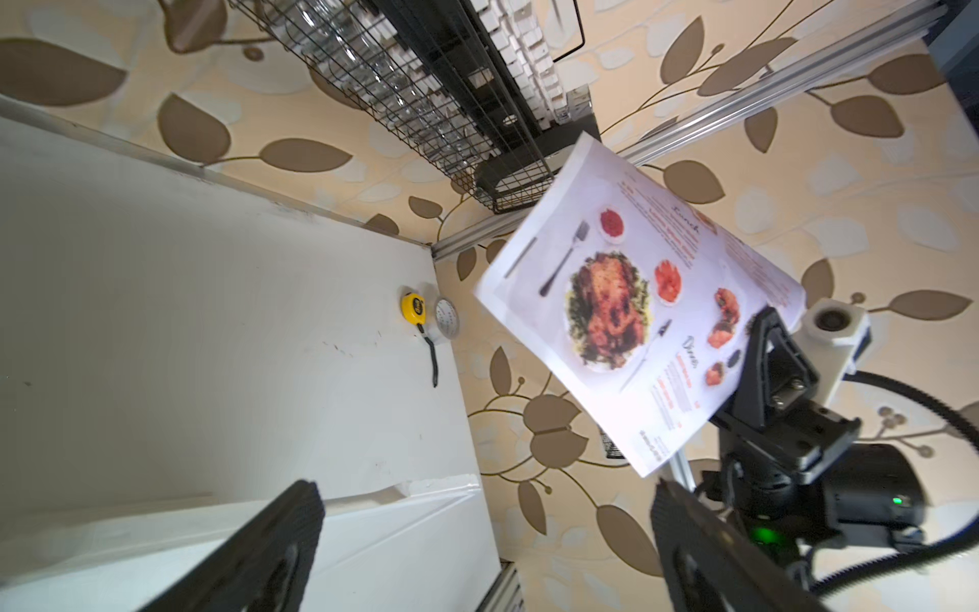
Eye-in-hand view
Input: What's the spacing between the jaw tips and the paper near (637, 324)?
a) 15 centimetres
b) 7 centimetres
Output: a
